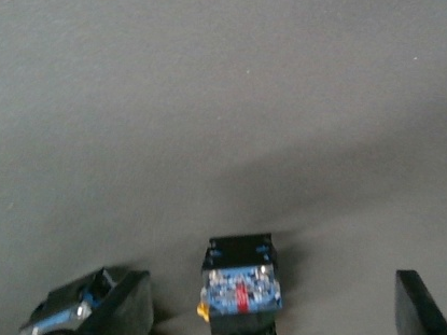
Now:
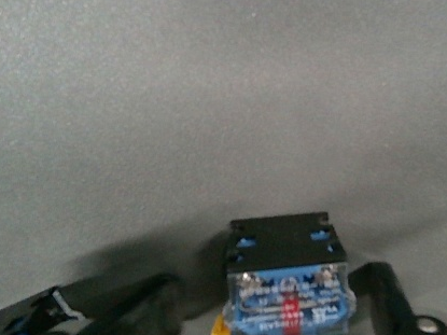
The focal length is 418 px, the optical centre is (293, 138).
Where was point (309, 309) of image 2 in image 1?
[251, 293]
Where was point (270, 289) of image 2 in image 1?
[228, 280]
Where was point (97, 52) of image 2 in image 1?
[126, 141]
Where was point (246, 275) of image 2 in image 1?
[213, 271]
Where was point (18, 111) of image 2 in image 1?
[81, 175]
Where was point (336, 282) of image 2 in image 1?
[266, 277]
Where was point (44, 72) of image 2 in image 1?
[96, 153]
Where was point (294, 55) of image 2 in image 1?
[242, 140]
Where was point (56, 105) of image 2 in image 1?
[102, 171]
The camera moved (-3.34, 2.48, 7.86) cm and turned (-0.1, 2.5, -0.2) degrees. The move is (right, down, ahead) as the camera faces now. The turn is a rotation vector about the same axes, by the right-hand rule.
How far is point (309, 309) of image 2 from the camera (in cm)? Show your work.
In image 1: (251, 293)
Lens distortion: small
Without the rotation = (251, 293) rotated by (0.1, -2.5, 0.2) degrees = (232, 293)
Parallax in x = 232 - 309 = -77 px
Pixels from centre = 232 - 293 = -61 px
Depth = (focal length · move right - pixels from centre · move ahead) / parallax = (418 · (-3.34) - (-61) · 7.86) / (-77) = (-1396.12 - (-479.46)) / (-77) = -916.66 / (-77) = 11.9 cm
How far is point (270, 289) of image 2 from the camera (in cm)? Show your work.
In image 1: (228, 280)
Lens distortion: small
Without the rotation = (228, 280) rotated by (0.1, -2.5, 0.2) degrees = (209, 280)
Parallax in x = 209 - 270 = -61 px
Pixels from centre = 209 - 293 = -84 px
Depth = (focal length · move right - pixels from centre · move ahead) / parallax = (418 · (-3.34) - (-84) · 7.86) / (-61) = (-1396.12 - (-660.24)) / (-61) = -735.88 / (-61) = 12.1 cm
